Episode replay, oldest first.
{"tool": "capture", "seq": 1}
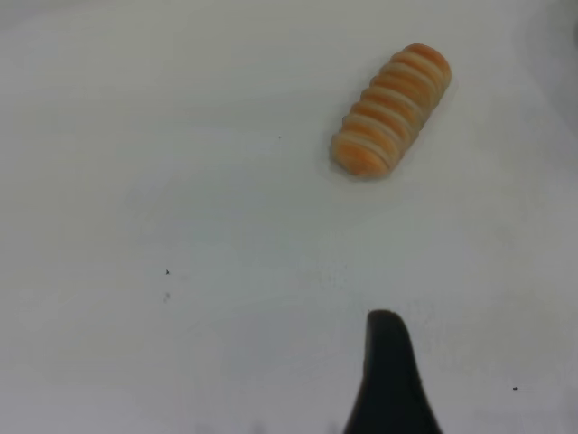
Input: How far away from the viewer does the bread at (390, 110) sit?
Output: 19.3 in.
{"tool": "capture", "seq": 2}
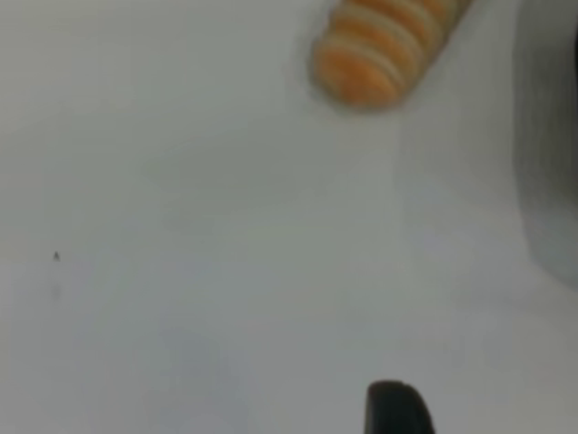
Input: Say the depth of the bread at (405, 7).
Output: 18.9 in.
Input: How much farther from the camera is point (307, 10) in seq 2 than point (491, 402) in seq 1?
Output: 3.6 in.
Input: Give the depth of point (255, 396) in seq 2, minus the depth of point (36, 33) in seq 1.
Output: -5.3 in.
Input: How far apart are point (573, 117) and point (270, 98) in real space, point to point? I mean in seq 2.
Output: 7.0 in.
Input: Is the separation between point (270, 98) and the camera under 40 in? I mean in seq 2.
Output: Yes.
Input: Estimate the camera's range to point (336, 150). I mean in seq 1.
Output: 19.5 in.
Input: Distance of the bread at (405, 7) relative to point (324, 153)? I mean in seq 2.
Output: 3.6 in.
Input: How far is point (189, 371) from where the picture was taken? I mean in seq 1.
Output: 17.4 in.
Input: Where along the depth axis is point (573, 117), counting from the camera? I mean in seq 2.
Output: 19.9 in.
